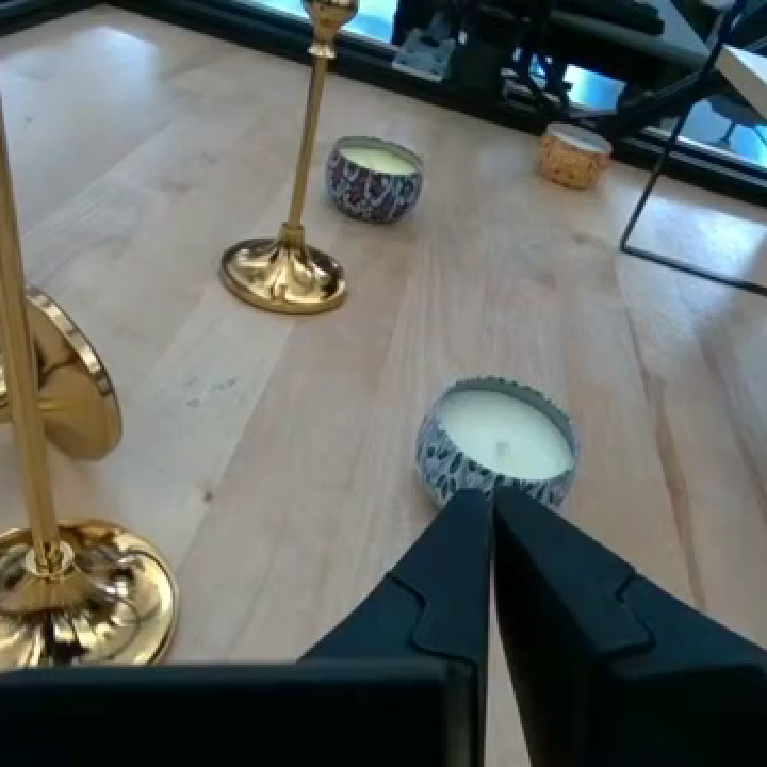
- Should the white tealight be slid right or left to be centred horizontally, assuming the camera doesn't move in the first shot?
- Left.
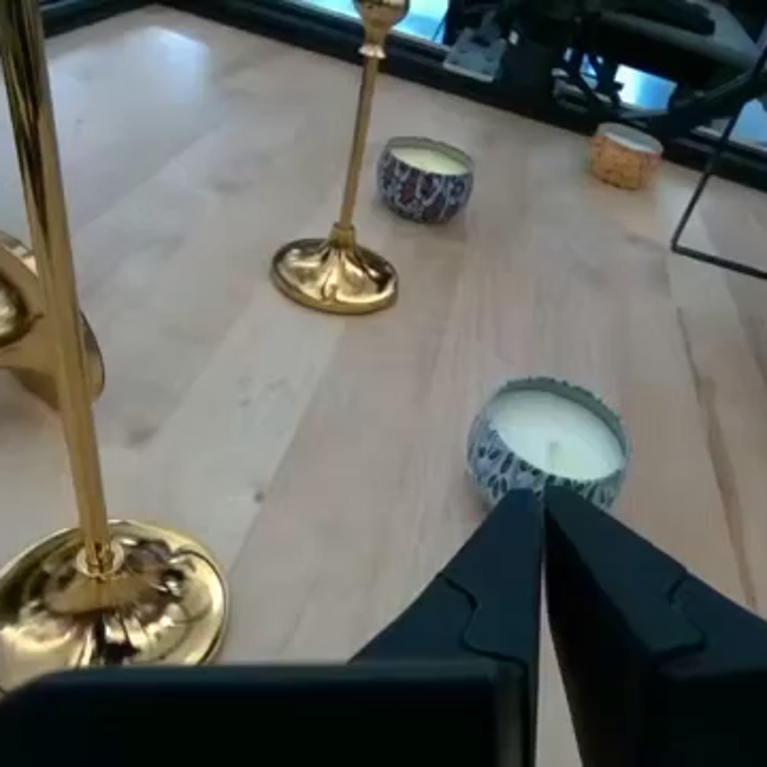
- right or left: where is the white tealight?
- Right.
